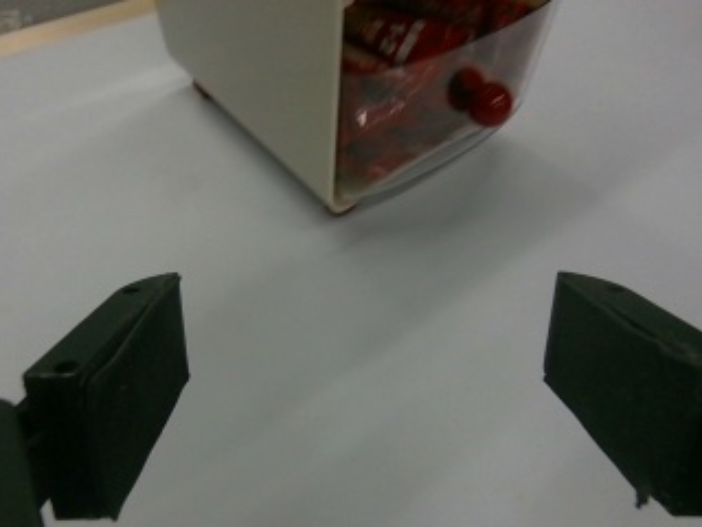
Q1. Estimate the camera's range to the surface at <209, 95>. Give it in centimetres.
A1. 28.0

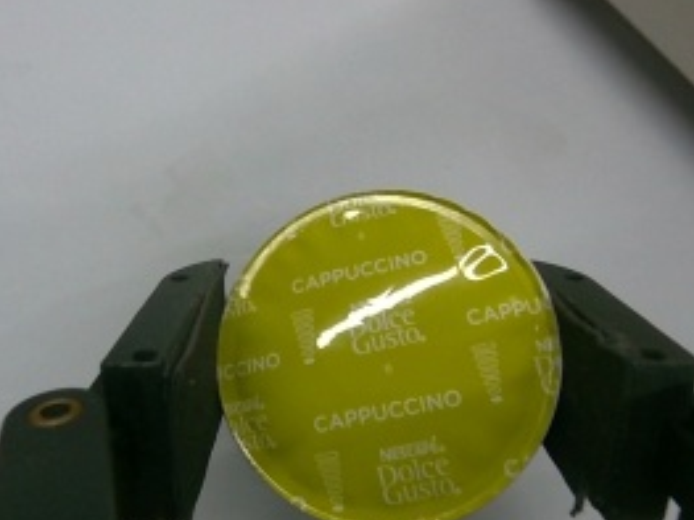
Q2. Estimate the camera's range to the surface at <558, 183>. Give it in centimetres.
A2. 16.3

